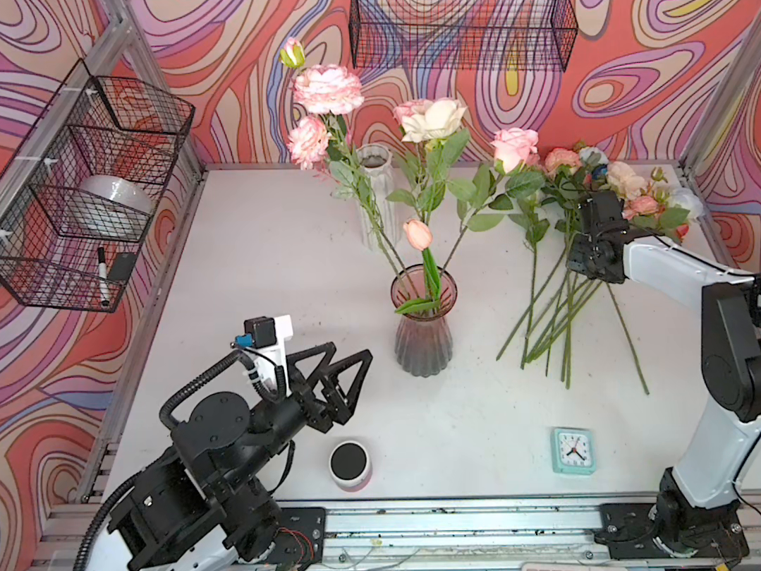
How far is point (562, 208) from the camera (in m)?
1.126
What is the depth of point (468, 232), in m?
0.745
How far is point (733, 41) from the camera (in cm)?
105.7
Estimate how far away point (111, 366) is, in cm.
94.1
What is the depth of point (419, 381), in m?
0.889
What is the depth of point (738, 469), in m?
0.590
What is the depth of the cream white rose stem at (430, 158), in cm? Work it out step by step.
Physical size: about 17.4 cm
Endpoints: (426, 218), (433, 99)
Size in pixels = sqrt((433 - 426)^2 + (218 - 99)^2) = 119 px
Focal length: about 520 px
Distance from the camera = focal length * physical size / size in pixels = 520 * 17.4 / 119 = 76.0 cm
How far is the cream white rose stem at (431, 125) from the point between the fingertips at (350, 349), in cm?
31.4
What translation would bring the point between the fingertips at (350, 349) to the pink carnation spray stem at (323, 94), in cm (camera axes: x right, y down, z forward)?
-1.8, -31.1, -9.6
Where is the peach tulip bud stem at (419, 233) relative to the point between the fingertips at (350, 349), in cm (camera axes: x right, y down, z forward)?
8.9, -14.9, 5.0
